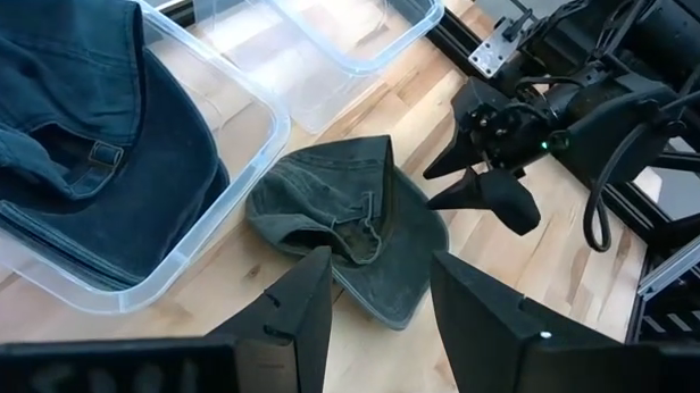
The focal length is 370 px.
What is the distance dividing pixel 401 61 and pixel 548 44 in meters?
0.207

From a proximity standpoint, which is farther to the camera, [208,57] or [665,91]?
[208,57]

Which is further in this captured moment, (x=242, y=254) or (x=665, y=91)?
(x=242, y=254)

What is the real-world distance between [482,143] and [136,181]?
0.319 metres

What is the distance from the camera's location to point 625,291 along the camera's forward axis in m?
0.554

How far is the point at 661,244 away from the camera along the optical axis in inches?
23.60

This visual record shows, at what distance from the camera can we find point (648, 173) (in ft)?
2.286

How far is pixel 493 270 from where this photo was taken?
0.483 meters

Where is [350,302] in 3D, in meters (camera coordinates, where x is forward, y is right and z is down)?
(0.397, 0.001, 0.115)

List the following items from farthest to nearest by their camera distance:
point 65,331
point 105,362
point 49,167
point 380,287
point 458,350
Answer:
point 380,287 → point 65,331 → point 49,167 → point 458,350 → point 105,362

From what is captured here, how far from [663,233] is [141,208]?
75.3 centimetres

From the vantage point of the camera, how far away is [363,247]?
400 millimetres

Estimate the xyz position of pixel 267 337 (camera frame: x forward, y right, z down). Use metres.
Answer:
(0.058, -0.013, 0.023)

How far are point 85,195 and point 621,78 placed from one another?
40.6cm

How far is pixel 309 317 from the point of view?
0.230 feet

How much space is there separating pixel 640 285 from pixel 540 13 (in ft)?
1.719

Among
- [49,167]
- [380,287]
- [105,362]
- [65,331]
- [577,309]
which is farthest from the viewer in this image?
[577,309]

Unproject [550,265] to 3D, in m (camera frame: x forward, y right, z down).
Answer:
(0.522, 0.289, 0.099)

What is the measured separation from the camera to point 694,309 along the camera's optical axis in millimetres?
614

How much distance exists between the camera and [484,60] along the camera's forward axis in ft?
2.043

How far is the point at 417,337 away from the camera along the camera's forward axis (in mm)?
408

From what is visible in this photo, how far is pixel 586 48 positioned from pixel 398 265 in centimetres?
38.7

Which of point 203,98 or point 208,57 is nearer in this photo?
point 208,57
